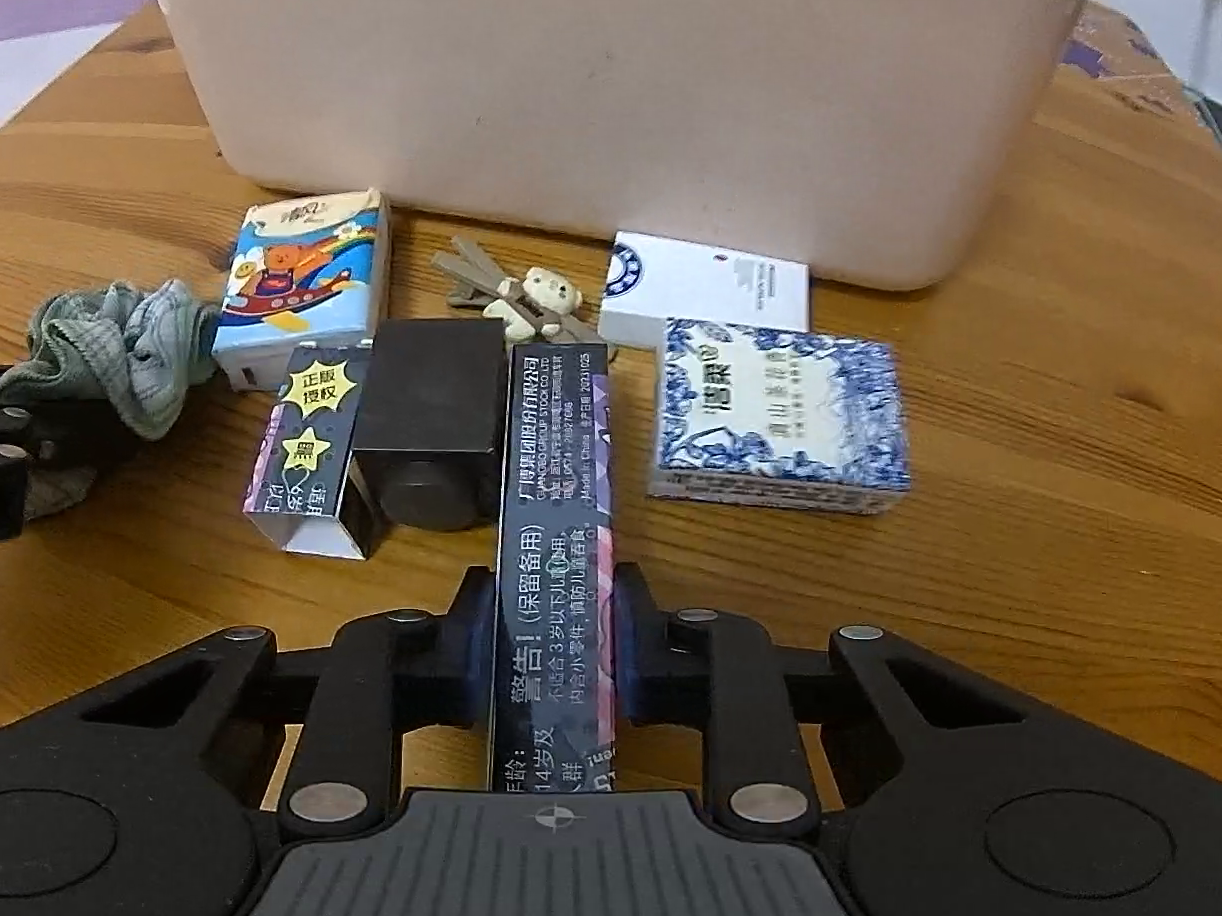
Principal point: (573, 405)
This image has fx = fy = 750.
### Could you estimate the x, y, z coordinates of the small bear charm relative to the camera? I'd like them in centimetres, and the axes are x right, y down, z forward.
(-1.2, -3.3, 21.8)

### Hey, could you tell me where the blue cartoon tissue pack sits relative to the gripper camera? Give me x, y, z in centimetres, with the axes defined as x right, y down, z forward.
(-7.3, -3.5, 20.4)

